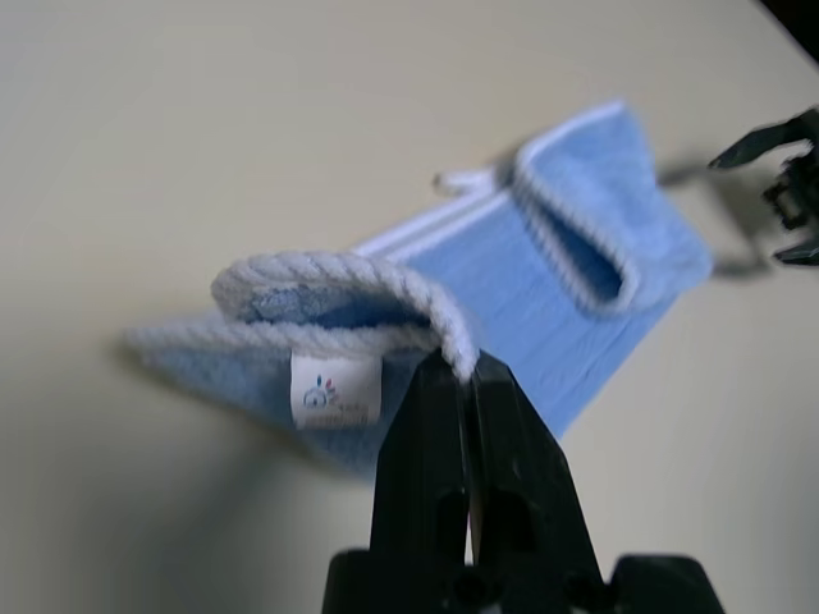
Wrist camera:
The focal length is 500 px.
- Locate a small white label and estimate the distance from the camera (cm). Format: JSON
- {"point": [337, 390], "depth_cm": 13}
